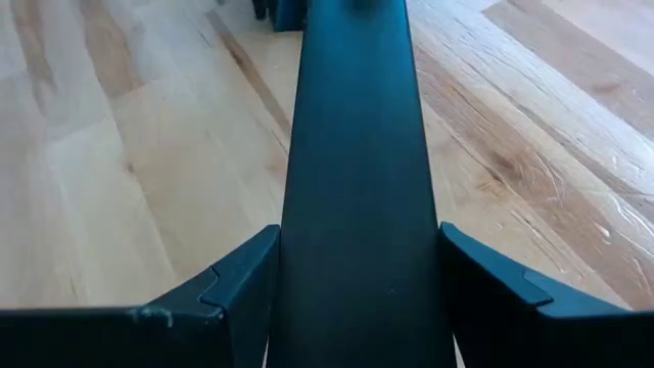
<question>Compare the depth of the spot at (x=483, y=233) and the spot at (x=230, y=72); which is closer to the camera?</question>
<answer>the spot at (x=483, y=233)</answer>
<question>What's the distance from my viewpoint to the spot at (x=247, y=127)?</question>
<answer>0.211 m</answer>
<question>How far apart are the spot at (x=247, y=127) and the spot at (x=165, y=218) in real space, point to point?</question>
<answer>0.073 m</answer>
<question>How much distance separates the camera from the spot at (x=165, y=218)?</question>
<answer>0.186 m</answer>
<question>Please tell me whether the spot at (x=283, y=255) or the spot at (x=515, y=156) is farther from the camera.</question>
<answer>the spot at (x=515, y=156)</answer>
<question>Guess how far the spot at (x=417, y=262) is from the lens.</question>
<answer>0.091 m</answer>
